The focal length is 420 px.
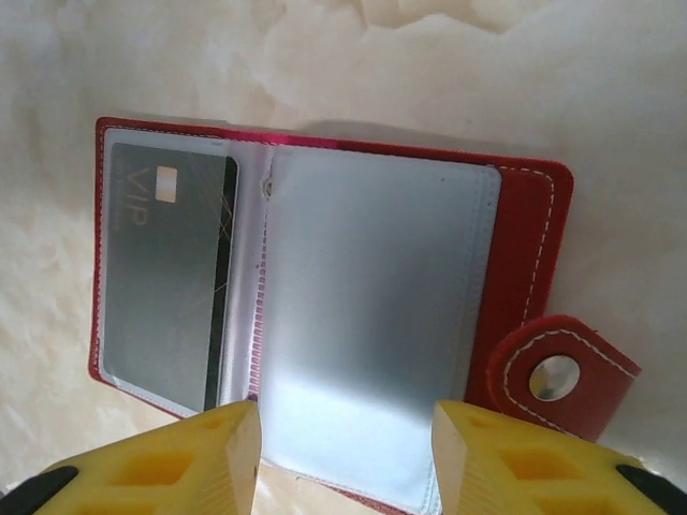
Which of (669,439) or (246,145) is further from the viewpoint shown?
(246,145)

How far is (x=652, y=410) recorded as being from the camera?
0.09 m

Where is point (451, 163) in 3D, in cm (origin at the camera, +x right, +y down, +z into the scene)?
(2.6, -2.3, 10.0)

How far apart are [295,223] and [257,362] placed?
0.05 meters

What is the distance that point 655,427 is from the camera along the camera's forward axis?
9.4cm

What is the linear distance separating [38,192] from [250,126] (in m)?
0.12

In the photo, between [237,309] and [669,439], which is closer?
[669,439]

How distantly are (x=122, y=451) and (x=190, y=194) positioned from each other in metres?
0.09

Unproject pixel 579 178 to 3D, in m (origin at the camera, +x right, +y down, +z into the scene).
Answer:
(0.053, -0.019, 0.094)

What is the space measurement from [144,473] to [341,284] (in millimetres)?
63

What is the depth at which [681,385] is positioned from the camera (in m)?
0.09

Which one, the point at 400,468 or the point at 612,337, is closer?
the point at 612,337

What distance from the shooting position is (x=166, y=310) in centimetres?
14.6

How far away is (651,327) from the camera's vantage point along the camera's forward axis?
9.2 cm

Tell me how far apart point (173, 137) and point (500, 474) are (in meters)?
0.13

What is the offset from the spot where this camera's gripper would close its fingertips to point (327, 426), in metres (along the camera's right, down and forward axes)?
(-0.005, 0.013, 0.031)

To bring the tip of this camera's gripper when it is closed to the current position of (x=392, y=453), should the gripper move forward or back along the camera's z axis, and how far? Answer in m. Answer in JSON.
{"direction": "forward", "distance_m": 0.023}

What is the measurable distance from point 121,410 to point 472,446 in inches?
6.53

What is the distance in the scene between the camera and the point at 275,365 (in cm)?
12.9

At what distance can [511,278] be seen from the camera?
99 millimetres

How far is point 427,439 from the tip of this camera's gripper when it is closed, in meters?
0.03

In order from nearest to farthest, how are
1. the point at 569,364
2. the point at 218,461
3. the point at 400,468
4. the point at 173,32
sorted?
the point at 218,461 < the point at 569,364 < the point at 400,468 < the point at 173,32

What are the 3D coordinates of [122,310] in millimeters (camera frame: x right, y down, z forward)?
(-82, 18, 157)

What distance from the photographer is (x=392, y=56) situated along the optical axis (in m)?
0.11

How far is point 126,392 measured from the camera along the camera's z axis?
163mm

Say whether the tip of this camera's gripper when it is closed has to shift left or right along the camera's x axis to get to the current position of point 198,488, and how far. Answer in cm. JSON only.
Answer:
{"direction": "left", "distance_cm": 2.1}

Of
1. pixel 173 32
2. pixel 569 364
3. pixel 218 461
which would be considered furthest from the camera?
pixel 173 32
